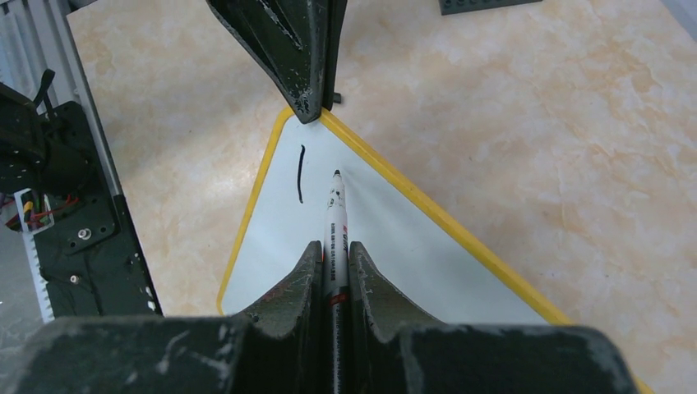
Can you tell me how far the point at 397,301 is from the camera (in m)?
0.08

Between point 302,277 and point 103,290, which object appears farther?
point 103,290

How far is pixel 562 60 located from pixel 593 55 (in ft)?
0.12

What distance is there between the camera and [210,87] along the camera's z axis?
0.46m

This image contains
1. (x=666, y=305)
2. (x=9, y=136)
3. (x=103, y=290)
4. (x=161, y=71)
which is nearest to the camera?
(x=9, y=136)

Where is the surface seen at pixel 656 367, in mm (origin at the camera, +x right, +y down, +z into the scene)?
(305, 167, 349)

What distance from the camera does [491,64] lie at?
43.4 centimetres

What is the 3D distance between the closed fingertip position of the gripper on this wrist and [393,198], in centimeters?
4.8

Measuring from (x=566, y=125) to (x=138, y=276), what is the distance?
20.94 inches

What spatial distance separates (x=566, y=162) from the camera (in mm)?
400

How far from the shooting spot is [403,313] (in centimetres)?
7.4

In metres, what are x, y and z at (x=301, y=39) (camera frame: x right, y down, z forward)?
(-0.023, -0.076, 0.167)

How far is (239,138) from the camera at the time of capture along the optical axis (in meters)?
0.44

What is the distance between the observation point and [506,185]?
15.77 inches

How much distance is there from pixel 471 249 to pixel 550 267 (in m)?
0.27

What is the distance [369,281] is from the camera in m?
0.09

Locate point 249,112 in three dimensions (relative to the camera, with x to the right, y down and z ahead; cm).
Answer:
(-12.6, -11.1, 45.0)

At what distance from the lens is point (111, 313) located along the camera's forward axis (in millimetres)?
406

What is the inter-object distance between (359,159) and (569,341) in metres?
0.15

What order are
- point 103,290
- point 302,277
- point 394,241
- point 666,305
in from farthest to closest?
point 103,290
point 666,305
point 394,241
point 302,277

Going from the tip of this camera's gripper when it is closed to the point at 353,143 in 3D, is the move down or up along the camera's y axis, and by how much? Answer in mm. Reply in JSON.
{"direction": "up", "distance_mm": 49}

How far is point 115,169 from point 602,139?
1.948ft

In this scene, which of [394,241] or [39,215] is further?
[39,215]

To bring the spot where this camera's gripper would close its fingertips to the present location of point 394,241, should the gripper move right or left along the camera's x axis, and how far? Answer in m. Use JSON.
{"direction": "right", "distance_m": 0.029}

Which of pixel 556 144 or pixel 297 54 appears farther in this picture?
pixel 556 144

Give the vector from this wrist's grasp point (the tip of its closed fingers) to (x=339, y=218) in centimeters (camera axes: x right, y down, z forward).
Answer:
(0.0, -1.2, 0.0)

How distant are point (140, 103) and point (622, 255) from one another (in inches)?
23.82
